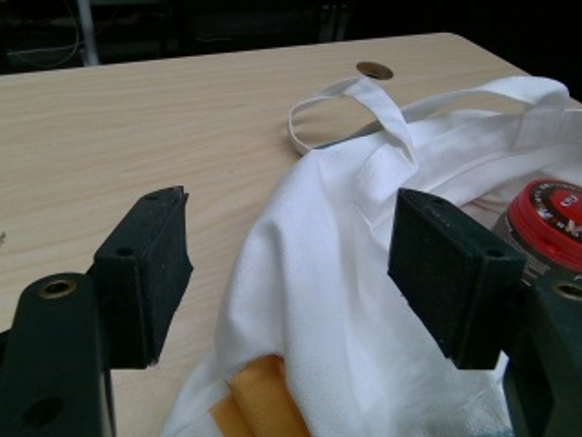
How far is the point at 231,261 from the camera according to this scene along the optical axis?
0.270 meters

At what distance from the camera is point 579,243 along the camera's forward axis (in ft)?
0.731

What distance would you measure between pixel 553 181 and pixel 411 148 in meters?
0.097

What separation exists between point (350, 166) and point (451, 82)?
1.283 feet

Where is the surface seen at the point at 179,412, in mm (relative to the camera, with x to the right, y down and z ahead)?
(-49, 85, 170)

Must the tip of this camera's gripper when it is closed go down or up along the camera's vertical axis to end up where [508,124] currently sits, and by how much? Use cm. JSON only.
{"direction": "up", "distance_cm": 6.5}

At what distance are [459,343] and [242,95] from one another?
38.5cm

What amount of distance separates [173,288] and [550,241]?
21.9cm

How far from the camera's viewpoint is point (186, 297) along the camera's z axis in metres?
0.243

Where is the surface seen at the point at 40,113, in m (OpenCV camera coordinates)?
(-0.228, -0.096, 0.343)

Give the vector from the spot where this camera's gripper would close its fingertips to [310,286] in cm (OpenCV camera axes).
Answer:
(0.5, 2.5, 4.5)

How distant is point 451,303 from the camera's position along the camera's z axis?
8.5 cm

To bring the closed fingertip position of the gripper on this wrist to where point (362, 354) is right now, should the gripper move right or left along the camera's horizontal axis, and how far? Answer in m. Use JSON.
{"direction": "right", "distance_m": 0.025}

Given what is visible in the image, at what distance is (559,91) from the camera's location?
0.252 meters

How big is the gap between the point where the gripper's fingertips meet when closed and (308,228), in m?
0.070

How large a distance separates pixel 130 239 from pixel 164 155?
0.895ft

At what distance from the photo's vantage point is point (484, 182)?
293mm

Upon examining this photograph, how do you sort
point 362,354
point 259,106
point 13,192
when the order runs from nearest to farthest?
point 362,354 < point 13,192 < point 259,106

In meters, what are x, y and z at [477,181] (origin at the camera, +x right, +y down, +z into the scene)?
(0.132, -0.027, 0.290)

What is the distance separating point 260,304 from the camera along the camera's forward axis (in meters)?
0.160

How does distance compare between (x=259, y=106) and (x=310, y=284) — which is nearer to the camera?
(x=310, y=284)

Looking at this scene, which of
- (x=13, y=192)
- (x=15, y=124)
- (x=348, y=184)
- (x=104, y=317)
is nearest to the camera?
(x=104, y=317)

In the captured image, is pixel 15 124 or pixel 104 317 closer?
pixel 104 317

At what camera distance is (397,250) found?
0.107m

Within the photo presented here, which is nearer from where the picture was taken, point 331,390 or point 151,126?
point 331,390

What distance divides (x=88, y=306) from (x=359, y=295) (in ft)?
0.421

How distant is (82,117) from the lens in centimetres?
35.0
